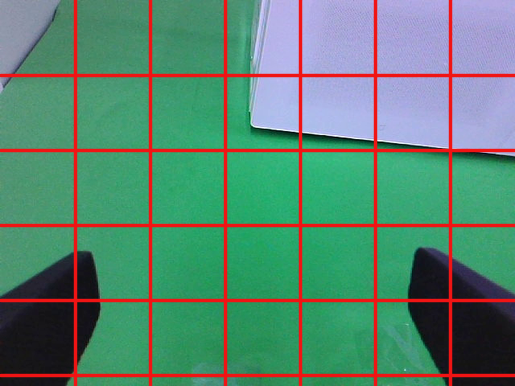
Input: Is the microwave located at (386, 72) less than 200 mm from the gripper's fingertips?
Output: No.
